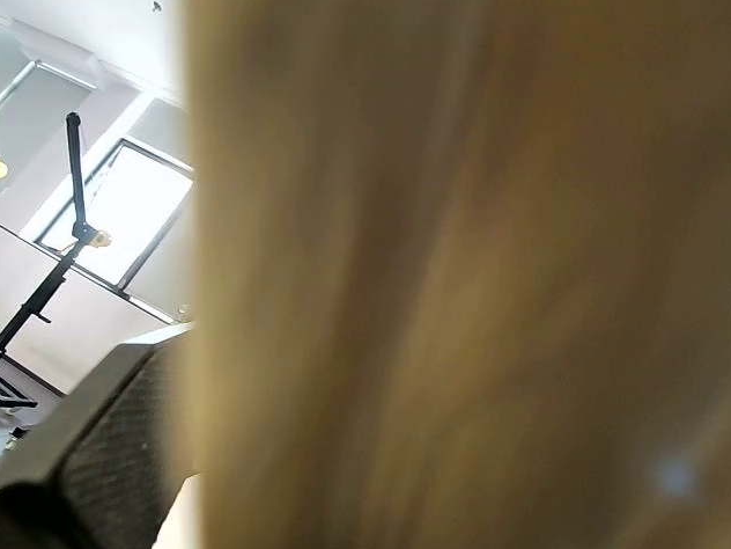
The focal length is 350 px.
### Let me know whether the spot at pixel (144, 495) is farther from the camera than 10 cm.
No.

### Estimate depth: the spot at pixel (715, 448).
4.3 cm.

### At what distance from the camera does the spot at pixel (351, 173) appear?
4.0 cm.

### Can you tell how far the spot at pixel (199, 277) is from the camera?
4.3 cm.

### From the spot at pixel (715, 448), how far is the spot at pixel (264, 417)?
5.9 cm.

